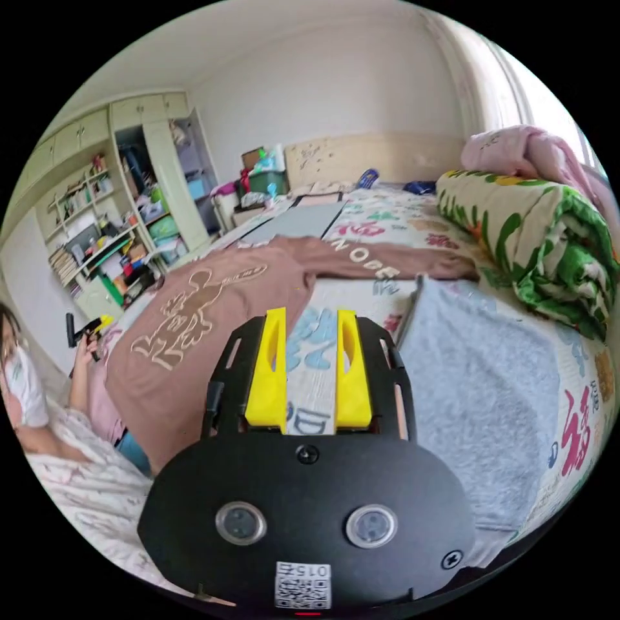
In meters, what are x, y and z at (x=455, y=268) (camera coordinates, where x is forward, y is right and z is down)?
(0.492, 0.487, -0.160)

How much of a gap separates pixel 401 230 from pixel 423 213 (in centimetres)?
49.6

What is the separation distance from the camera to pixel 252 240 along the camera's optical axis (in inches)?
42.88

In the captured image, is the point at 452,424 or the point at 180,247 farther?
the point at 180,247

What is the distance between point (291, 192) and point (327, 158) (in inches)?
31.91

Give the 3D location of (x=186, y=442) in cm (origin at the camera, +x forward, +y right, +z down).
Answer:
(27.5, -25.9, 26.1)

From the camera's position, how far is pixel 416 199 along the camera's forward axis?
1.426 m

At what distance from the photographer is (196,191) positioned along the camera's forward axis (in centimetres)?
286.7

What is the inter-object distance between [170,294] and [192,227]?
3.230m

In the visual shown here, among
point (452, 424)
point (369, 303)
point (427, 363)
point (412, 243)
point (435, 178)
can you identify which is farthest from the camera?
point (435, 178)

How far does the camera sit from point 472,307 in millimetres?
351

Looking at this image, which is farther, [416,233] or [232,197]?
[232,197]

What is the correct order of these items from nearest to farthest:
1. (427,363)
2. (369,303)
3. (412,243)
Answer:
(427,363) < (369,303) < (412,243)

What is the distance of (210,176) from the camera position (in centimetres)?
284.2

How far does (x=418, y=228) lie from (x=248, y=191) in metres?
2.772

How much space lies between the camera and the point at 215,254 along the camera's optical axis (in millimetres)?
1017

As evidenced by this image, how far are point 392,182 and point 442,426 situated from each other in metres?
2.952

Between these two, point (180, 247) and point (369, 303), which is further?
point (180, 247)

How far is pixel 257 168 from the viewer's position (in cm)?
224.4

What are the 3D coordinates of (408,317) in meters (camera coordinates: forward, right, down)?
(0.396, 0.229, 0.003)

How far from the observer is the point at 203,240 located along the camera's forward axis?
331.2 centimetres

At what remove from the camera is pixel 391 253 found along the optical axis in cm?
63.5

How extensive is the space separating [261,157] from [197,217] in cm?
179.7
